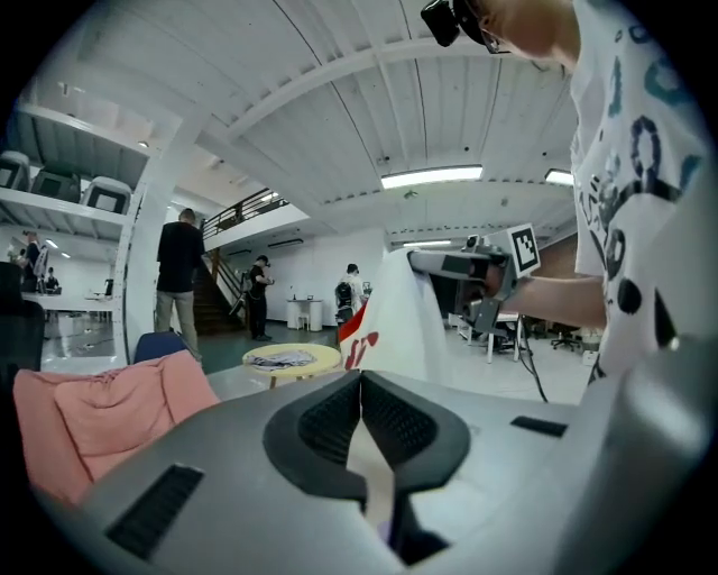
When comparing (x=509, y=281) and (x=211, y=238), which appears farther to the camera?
(x=211, y=238)

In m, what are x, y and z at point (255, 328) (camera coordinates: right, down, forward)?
(-2.008, 0.806, 3.002)

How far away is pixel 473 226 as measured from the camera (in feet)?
12.46

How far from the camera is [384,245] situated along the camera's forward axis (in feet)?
13.18

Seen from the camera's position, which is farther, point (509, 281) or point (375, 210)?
point (375, 210)

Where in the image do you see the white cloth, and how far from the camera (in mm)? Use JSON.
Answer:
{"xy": [405, 320], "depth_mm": 173}

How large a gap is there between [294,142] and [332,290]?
3227 mm

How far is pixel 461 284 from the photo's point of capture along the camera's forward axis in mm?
232

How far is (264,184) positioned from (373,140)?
1569mm

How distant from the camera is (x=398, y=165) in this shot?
205.1cm

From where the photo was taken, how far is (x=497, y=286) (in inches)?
7.34

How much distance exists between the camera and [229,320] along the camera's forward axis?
136.42 inches

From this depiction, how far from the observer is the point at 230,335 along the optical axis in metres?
2.96

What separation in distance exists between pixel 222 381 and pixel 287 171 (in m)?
2.88

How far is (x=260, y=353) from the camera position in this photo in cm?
96.2

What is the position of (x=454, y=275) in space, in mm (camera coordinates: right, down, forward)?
(119, -15, 191)

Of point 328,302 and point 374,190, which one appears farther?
point 328,302

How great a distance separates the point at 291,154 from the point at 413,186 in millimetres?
1934
